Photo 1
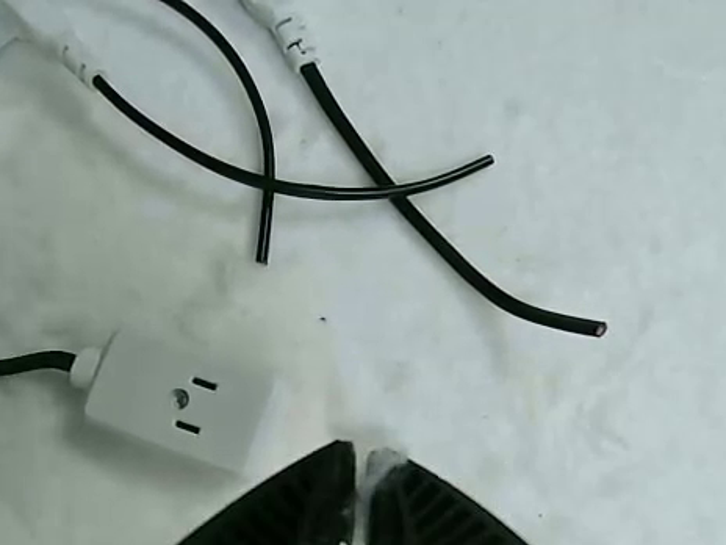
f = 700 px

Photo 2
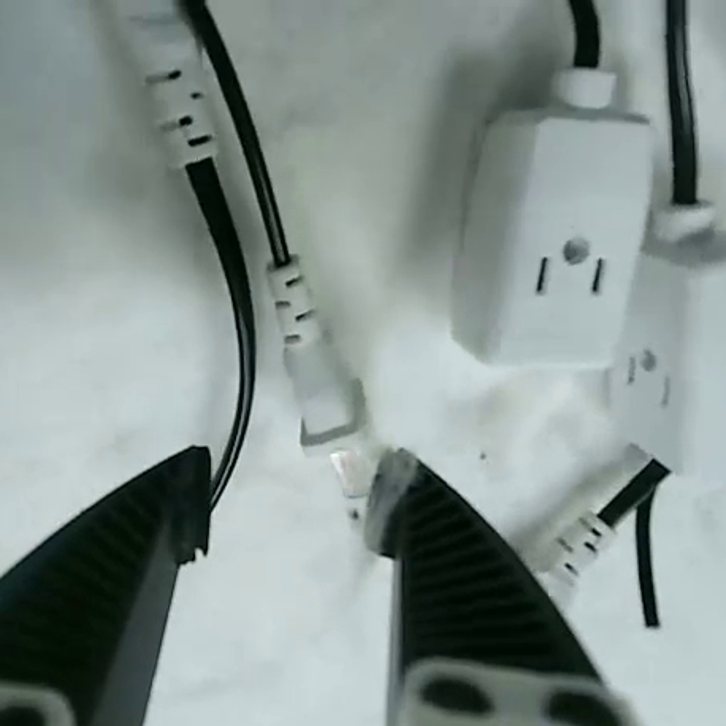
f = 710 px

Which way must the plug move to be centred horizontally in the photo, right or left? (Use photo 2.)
left
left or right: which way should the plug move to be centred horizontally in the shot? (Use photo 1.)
right
